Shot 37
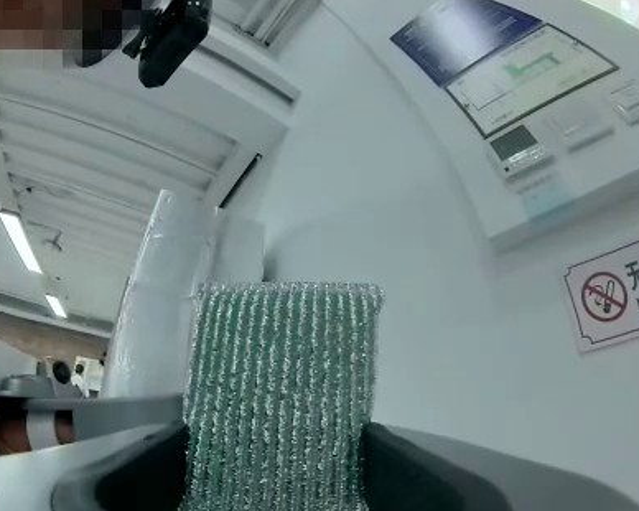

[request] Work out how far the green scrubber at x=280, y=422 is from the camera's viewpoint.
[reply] Roughly 68 millimetres.
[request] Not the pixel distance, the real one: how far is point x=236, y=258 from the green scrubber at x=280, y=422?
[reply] Roughly 707 millimetres.
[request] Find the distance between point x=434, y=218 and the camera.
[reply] Roughly 487 millimetres.
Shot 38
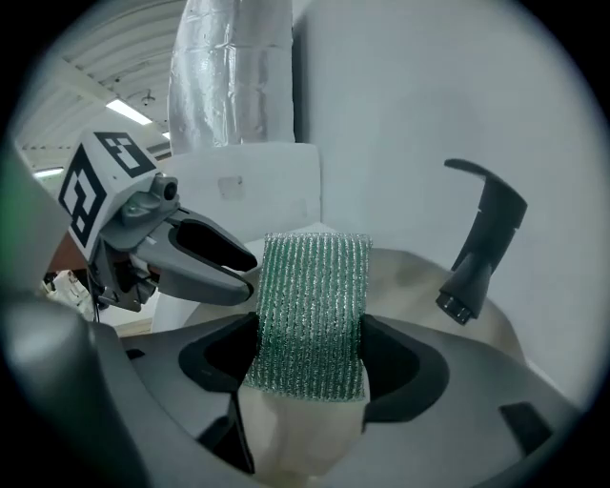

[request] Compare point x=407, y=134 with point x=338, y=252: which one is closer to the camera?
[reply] Point x=338, y=252.
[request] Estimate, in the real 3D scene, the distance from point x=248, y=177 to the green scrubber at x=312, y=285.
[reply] Roughly 342 millimetres.
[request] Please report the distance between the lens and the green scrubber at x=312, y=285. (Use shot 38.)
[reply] Roughly 87 millimetres.
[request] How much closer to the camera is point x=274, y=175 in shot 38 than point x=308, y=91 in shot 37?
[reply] 952 millimetres.
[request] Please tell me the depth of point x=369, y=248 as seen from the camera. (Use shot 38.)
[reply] Roughly 94 millimetres.
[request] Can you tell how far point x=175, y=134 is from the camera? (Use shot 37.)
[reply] Roughly 1469 millimetres.
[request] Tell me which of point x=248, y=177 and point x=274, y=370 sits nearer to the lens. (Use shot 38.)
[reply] Point x=274, y=370.
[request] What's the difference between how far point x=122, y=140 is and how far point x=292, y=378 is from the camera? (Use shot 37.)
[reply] Roughly 1312 millimetres.
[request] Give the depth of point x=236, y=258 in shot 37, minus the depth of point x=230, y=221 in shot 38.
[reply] 384 millimetres.
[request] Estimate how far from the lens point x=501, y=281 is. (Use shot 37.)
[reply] Roughly 355 millimetres.
